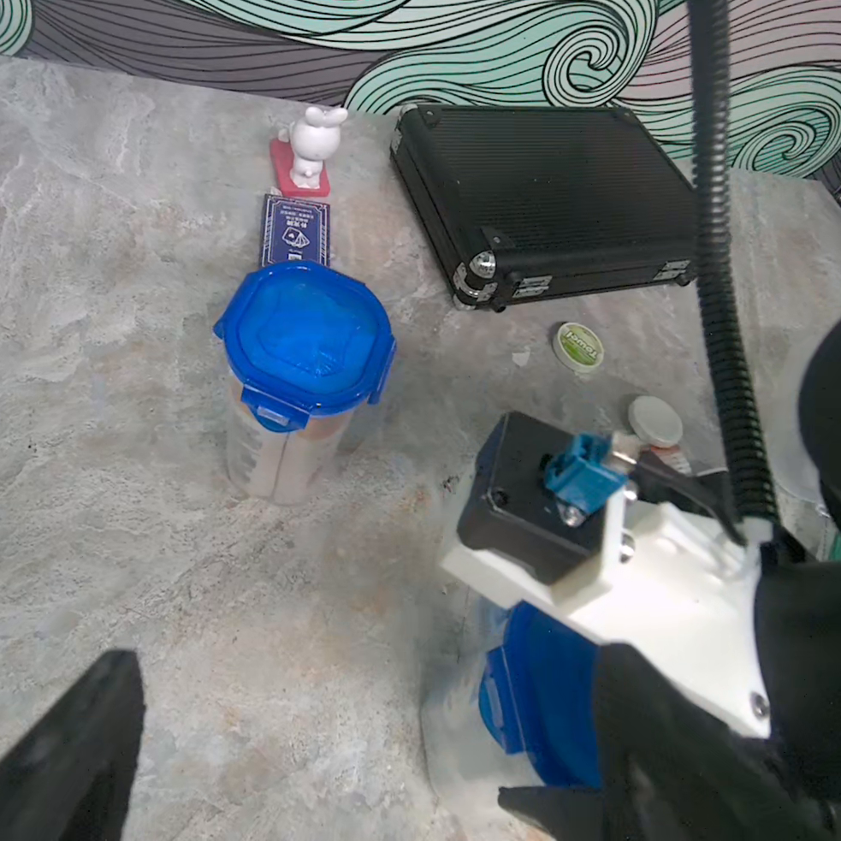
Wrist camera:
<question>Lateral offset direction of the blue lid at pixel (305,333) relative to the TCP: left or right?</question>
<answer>It's left for the blue lid at pixel (305,333).</answer>
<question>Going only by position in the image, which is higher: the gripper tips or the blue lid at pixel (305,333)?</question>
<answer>The blue lid at pixel (305,333) is higher in the image.</answer>
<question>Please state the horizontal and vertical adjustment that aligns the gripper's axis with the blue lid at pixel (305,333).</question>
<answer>It's 1.2 inches to the left and 1.6 inches down in the gripper's frame.</answer>
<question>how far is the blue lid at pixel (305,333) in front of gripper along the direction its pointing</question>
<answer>Close to 7.7 inches.</answer>
